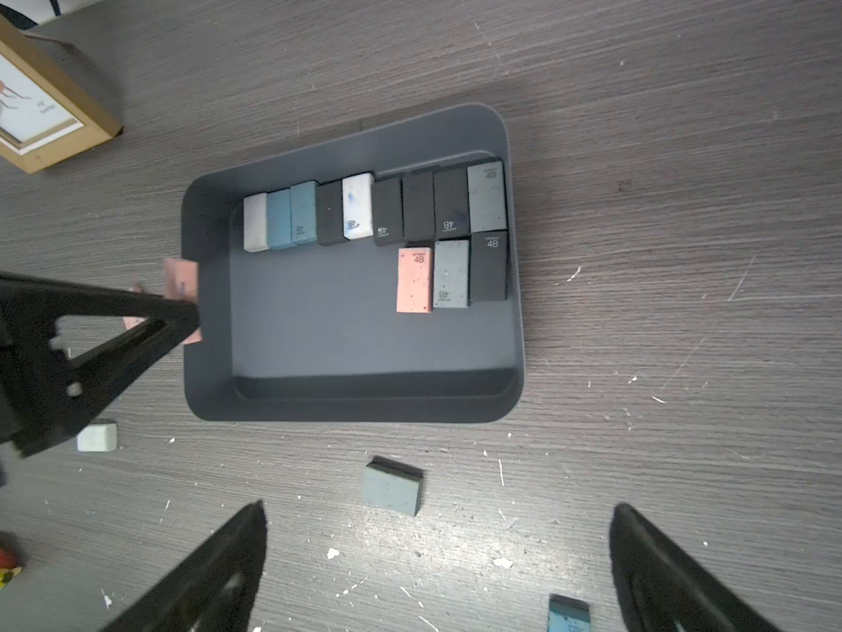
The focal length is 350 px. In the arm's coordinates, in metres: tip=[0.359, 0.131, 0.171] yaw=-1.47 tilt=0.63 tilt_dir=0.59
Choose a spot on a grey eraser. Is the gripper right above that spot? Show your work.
Grey eraser: at (389, 485)
Spot straight below the gripper: (523, 417)
Gap right in the image ≈ -0.098 m
Gap up in the image ≈ -0.052 m
Image right, in the arm's axes = (cos(yaw), sin(yaw)) = (cos(-1.47), sin(-1.47)) = (0.101, -0.995)
Image up, in the arm's axes = (-sin(yaw), cos(yaw)) = (0.995, 0.101)
Move = gap right · image right + gap up · image up = -0.098 · (0.101, -0.995) + (-0.052) · (0.995, 0.101) = (-0.062, 0.092) m
New position = tip + move = (0.359, 0.131) + (-0.062, 0.092) = (0.297, 0.223) m
Length of the move = √((-0.062)² + 0.092²) = 0.111 m
Lined up (within 0.02 m)? 0.111 ≥ 0.02, so no
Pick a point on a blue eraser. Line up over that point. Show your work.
Blue eraser: at (301, 191)
Spot straight below the gripper: (523, 417)
Gap right in the image ≈ -0.176 m
Gap up in the image ≈ 0.164 m
Image right, in the arm's axes = (cos(yaw), sin(yaw)) = (cos(-1.47), sin(-1.47)) = (0.101, -0.995)
Image up, in the arm's axes = (-sin(yaw), cos(yaw)) = (0.995, 0.101)
Move = gap right · image right + gap up · image up = -0.176 · (0.101, -0.995) + 0.164 · (0.995, 0.101) = (0.145, 0.192) m
New position = tip + move = (0.359, 0.131) + (0.145, 0.192) = (0.504, 0.323) m
Length of the move = √(0.145² + 0.192²) = 0.241 m
Lined up to begin with (within 0.02 m)? 0.241 ≥ 0.02, so no
